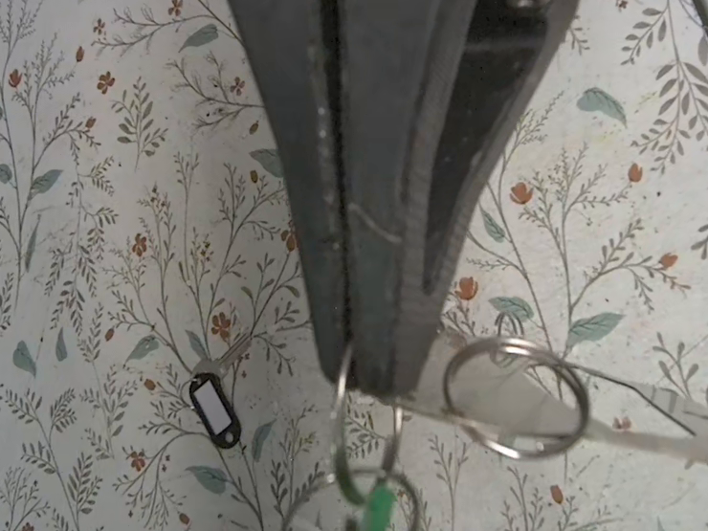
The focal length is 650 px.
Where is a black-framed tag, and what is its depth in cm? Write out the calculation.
Pixel: (212, 405)
Opposite edges: (197, 374), (232, 447)
Size in pixels = sqrt((232 - 197)^2 + (447 - 374)^2) = 81 px
True size: about 4.9 cm
Distance = focal length * true size / size in pixels = 650 * 4.9 / 81 = 39.3 cm
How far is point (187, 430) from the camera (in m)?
0.426
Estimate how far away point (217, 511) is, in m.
0.408
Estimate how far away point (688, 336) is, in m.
0.311
